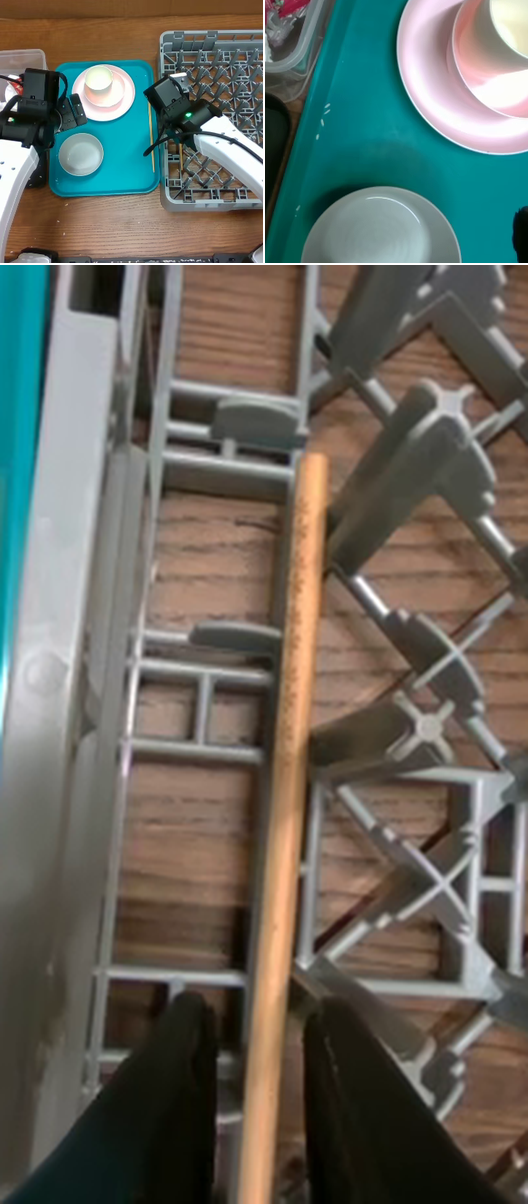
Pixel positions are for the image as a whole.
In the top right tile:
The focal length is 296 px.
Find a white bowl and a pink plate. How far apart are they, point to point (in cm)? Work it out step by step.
White bowl: pixel (381, 233), depth ~ 26.0 cm
Pink plate: pixel (437, 94), depth ~ 26.6 cm
Gap across the image ~ 13.3 cm
Depth gap = 26.6 - 26.0 = 0.6 cm
Total distance = sqrt(gap across the image**2 + depth gap**2) = sqrt(13.3**2 + 0.6**2) = 13.3 cm
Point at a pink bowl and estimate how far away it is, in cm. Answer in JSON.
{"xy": [510, 86], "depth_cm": 28.0}
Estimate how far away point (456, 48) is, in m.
0.241
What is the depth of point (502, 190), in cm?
27.8
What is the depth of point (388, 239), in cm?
26.1
